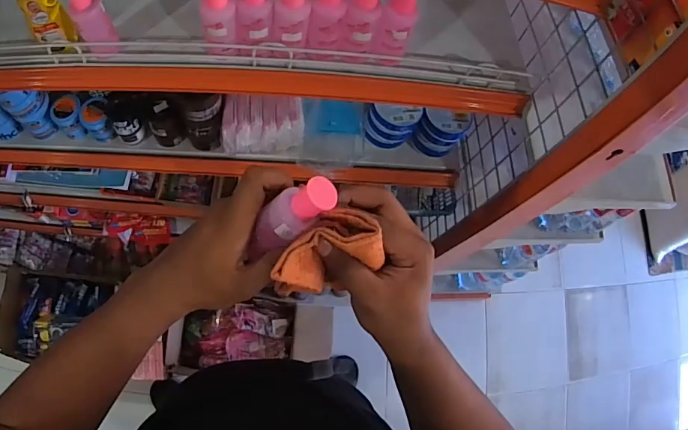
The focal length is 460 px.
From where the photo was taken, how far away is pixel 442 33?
54.0 cm

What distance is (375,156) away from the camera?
0.731 meters

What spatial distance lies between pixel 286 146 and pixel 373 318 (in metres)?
0.404

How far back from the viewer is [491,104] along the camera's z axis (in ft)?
1.779

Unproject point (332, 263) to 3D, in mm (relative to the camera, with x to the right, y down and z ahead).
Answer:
(-9, 37, 353)

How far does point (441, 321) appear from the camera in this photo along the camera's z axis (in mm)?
1674

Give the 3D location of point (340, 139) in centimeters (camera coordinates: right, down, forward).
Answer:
(-0.5, -12.1, 74.1)

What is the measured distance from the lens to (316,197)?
1.040 feet

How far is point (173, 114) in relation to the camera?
63.5cm

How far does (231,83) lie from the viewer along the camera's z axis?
54.2 cm

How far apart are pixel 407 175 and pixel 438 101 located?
21.8 cm

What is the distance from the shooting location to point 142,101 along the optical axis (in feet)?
2.048

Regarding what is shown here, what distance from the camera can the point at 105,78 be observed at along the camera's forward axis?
54.2cm

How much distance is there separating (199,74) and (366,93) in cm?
20.8

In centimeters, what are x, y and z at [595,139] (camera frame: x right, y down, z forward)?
(28.7, -7.7, 46.1)
